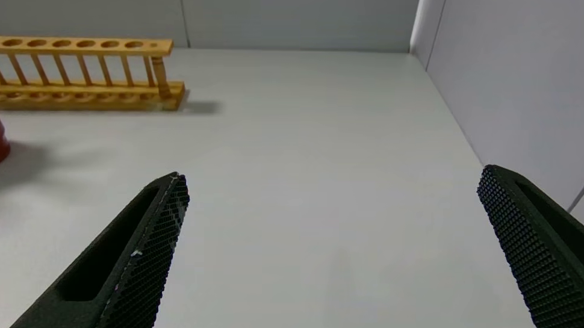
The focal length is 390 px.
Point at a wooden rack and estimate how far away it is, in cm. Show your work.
Position in the image: (23, 92)
Edges: (76, 109), (78, 38)
Size in the image = sqrt((78 - 76)**2 + (109 - 38)**2) = 71 px
Physical size ~ 9.3 cm
Depth = focal length * physical size / size in the image = 390 * 9.3 / 71 = 51.1 cm
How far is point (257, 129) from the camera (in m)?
0.521
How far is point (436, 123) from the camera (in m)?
0.553
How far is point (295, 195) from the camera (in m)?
0.432
